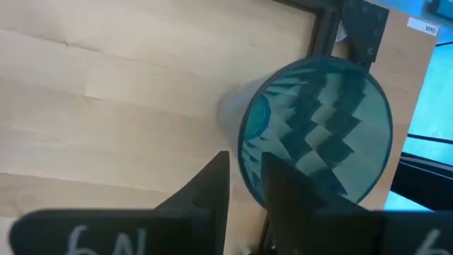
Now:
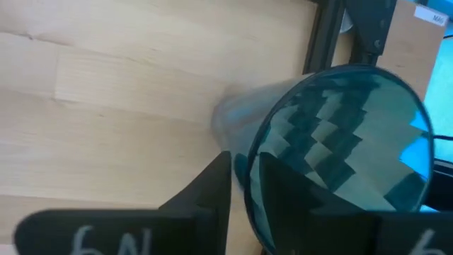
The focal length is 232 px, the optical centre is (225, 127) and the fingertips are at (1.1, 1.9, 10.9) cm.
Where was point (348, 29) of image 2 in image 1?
[343, 38]
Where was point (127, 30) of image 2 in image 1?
[147, 38]
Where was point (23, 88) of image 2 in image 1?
[60, 87]
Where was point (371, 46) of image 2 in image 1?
[364, 54]
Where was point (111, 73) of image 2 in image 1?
[133, 75]
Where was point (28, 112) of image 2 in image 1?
[63, 107]
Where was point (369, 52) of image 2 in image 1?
[363, 59]
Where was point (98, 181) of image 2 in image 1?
[118, 168]
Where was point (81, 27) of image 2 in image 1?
[109, 35]
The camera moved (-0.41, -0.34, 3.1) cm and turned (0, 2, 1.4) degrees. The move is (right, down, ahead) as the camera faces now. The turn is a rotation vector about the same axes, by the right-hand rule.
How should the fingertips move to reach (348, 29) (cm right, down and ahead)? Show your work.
In image 1: (343, 38)
Lens distortion: small
Corrected for the turn = (343, 38) rotated by (0, -2, -1.4) degrees = (331, 37)
Parallax in x = 331 - 348 = -17 px
Pixels from centre = 331 - 225 = 106 px
Depth = (focal length * move right - pixels from centre * move ahead) / parallax = (232 * (-0.41) - 106 * 3.1) / (-17) = (-95.12 - 328.6) / (-17) = -423.72 / (-17) = 24.9 cm
Right of the camera = (x - centre x) * depth / focal length = (348 - 225) * 24.9 / 232 = 13.2 cm
Down from the camera = (y - centre y) * depth / focal length = (29 - 127) * 24.9 / 232 = -10.5 cm
From the fingertips = (right, down, depth) - fingertips = (13.2, -10.5, 24.9) - (1.1, 1.9, 10.9) = (12.1, -12.4, 14.0) cm
Between the fingers? no
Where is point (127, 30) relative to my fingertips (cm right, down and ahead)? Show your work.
In image 1: (147, 38)
Lens distortion: small
Corrected for the turn = (147, 38) rotated by (0, -2, -1.4) degrees = (136, 39)
Parallax in x = 136 - 127 = 9 px, too small to triangulate
Depth by eye ≈ 20.9 cm
Right of the camera ≈ -9.0 cm
Down from the camera ≈ -8.8 cm
From the fingertips = (right, down, depth) - fingertips = (-9.0, -8.8, 20.9) - (1.1, 1.9, 10.9) = (-10.1, -10.7, 10.0) cm
Between the fingers? no
